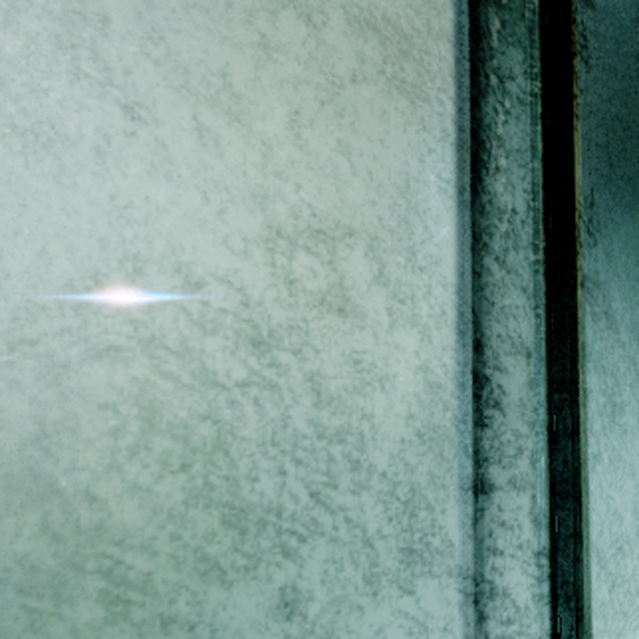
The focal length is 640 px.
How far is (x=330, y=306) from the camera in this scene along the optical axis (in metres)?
1.02

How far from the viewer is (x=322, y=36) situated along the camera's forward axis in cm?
107

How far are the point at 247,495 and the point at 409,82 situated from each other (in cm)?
74

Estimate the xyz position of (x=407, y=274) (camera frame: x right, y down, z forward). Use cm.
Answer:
(15, -7, 107)

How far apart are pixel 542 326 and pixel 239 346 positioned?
1.85ft

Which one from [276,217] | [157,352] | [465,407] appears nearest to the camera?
[157,352]

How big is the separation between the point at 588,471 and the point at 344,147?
0.76 metres

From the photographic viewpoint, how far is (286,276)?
999 millimetres

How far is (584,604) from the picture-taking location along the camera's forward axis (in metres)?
1.12

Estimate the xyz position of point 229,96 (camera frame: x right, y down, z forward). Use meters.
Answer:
(-0.13, -0.34, 1.00)

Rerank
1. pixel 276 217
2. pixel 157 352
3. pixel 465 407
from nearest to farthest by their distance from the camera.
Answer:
pixel 157 352
pixel 276 217
pixel 465 407

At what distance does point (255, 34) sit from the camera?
40.5 inches

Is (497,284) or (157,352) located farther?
(497,284)

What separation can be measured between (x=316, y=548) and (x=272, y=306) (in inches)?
14.8

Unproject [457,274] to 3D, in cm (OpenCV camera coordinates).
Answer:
(25, -8, 110)

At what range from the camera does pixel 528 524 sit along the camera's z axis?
1.08 m

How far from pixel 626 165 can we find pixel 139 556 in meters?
1.26

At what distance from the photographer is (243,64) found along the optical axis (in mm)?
1017

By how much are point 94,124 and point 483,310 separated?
67 centimetres

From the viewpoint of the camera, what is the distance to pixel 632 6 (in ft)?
4.82

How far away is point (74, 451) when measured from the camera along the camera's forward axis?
880 millimetres

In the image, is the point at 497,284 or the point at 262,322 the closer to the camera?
the point at 262,322

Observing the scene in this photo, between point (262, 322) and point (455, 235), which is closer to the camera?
point (262, 322)
